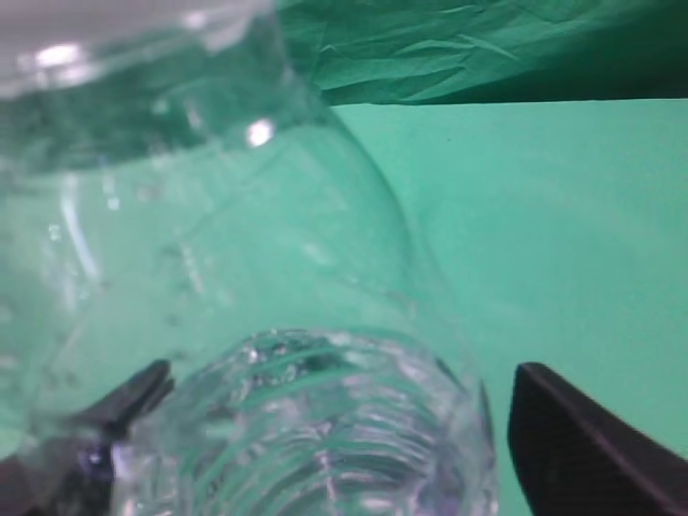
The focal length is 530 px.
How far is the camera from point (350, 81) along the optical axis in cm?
49.9

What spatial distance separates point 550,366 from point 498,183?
14.6 centimetres

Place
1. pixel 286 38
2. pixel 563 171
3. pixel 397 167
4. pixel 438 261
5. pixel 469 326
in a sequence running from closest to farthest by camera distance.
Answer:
pixel 469 326, pixel 438 261, pixel 563 171, pixel 397 167, pixel 286 38

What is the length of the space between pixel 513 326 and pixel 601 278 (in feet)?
0.158

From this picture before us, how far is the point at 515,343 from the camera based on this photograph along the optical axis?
0.718ft

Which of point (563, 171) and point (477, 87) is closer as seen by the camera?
point (563, 171)

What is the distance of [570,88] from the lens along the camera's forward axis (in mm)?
413

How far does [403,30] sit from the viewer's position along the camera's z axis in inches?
17.85

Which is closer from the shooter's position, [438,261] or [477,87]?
[438,261]

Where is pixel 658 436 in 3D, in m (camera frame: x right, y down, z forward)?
(0.102, 0.065, 0.174)

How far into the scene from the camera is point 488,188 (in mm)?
322

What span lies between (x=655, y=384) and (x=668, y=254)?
0.256 ft

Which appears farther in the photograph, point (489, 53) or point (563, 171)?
point (489, 53)

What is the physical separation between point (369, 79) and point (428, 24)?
2.90 inches

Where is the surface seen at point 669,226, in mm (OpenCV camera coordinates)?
(156, -6, 257)

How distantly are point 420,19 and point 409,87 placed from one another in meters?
0.057

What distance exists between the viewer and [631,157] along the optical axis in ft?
1.033

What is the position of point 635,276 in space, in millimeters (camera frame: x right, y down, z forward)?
(128, 16, 234)

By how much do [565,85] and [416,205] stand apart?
7.23 inches

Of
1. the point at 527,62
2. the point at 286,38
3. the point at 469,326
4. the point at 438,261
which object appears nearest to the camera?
the point at 469,326

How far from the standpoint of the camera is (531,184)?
0.315m

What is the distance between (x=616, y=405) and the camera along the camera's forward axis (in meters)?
0.186

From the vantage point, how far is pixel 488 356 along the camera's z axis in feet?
0.710
